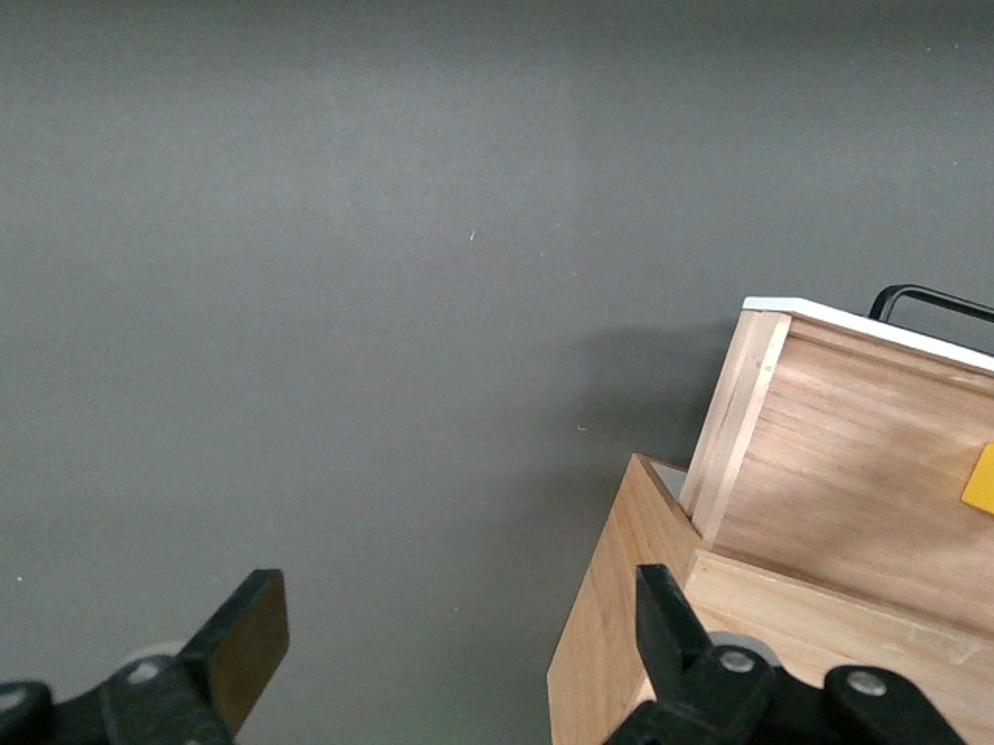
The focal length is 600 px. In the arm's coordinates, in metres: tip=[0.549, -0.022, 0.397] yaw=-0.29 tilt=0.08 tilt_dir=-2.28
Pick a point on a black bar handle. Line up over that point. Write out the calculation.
Black bar handle: pixel (892, 294)
Going straight down, the gripper lands at: (505, 374)
Gap right in the picture ≈ 0.264 m
Gap up in the picture ≈ 0.073 m
Picture right, in the arm's axes = (cos(yaw), sin(yaw)) = (cos(-0.29), sin(-0.29)) = (0.958, -0.286)
Picture up, in the arm's axes = (-sin(yaw), cos(yaw)) = (0.286, 0.958)
Move = gap right × picture right + gap up × picture up = 0.264 × (0.958, -0.286) + 0.073 × (0.286, 0.958) = (0.274, -0.006) m
New position = tip + move = (0.549, -0.022) + (0.274, -0.006) = (0.823, -0.028) m
Distance to move = √(0.274² + (-0.006)²) = 0.274 m
Lined up to begin with (within 0.02 m)? 0.274 ≥ 0.02, so no
